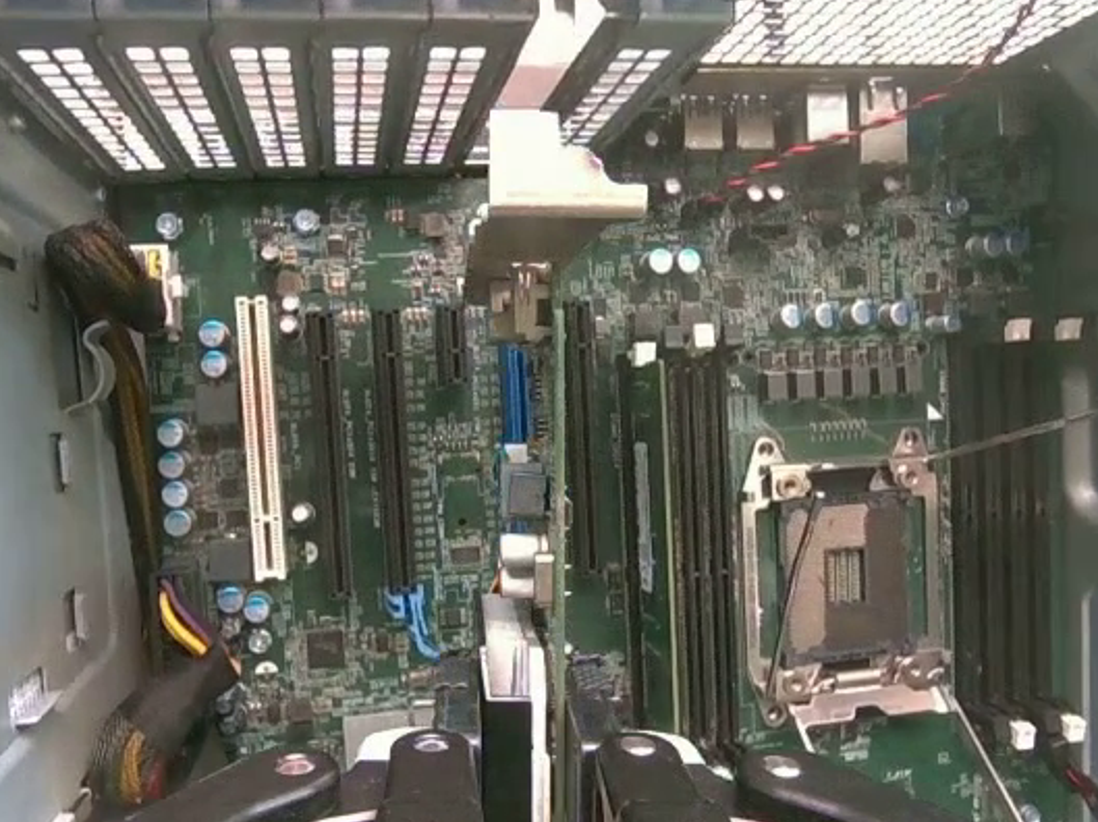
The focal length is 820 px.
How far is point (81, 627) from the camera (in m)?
0.202
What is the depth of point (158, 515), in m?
0.251
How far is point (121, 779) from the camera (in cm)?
18.9
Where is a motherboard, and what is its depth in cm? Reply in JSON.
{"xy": [733, 397], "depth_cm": 28.1}
